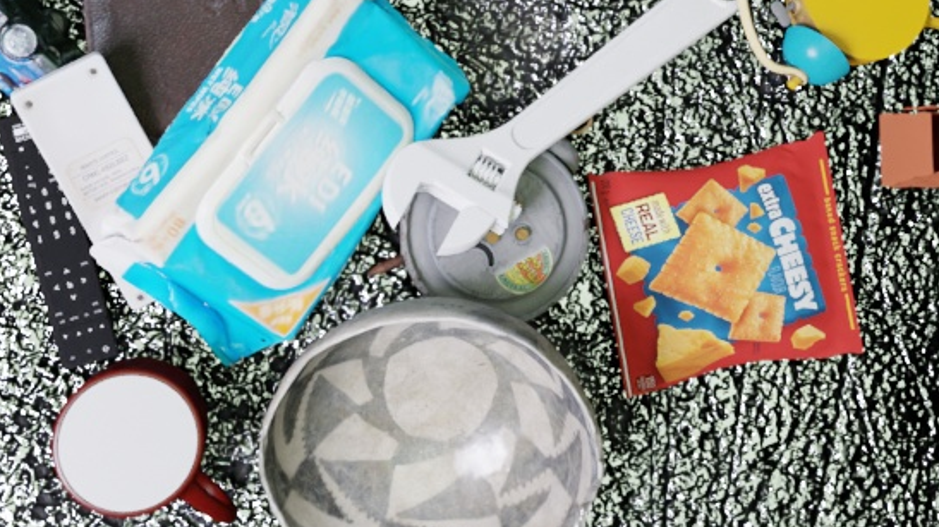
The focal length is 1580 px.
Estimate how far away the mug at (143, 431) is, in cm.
81.5
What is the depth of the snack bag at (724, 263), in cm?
91.1
